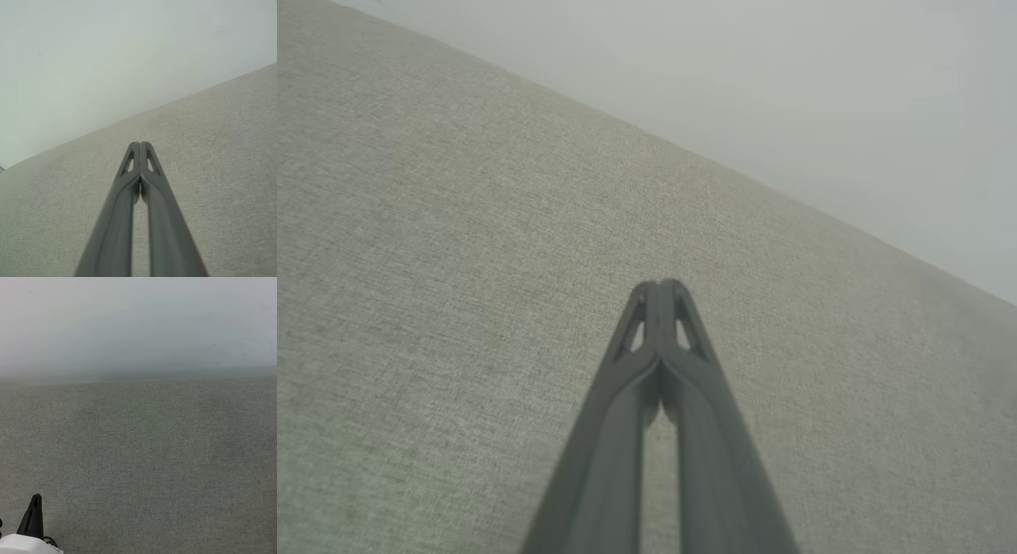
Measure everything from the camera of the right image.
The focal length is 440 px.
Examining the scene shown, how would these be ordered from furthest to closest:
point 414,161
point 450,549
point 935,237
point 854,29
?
1. point 935,237
2. point 854,29
3. point 414,161
4. point 450,549

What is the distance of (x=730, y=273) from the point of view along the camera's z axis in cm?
30.5

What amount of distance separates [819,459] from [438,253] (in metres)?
0.223

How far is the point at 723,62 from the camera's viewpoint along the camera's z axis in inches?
22.65

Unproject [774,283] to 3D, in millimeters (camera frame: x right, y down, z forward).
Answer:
(94, 4, 319)

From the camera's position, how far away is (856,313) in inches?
13.12

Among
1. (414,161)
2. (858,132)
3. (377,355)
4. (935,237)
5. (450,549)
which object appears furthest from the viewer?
(935,237)

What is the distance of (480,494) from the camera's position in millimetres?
163

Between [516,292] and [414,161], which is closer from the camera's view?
[516,292]

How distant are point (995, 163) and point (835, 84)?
0.946 ft

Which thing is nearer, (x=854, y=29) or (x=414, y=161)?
(x=414, y=161)

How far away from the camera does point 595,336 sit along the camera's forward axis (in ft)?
0.742

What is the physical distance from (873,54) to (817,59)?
73 millimetres

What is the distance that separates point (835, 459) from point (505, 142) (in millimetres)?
291

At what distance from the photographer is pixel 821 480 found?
0.220m

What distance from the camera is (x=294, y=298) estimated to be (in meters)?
0.181

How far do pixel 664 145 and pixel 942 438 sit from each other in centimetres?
33.8

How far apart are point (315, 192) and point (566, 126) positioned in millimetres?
201

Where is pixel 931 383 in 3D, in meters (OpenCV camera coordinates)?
(0.209, 0.079, 0.309)

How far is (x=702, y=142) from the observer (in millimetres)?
651

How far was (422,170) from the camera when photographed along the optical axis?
0.259 metres

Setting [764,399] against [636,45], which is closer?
[764,399]

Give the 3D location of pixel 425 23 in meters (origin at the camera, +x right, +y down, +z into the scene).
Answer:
(-0.301, -0.346, 0.590)
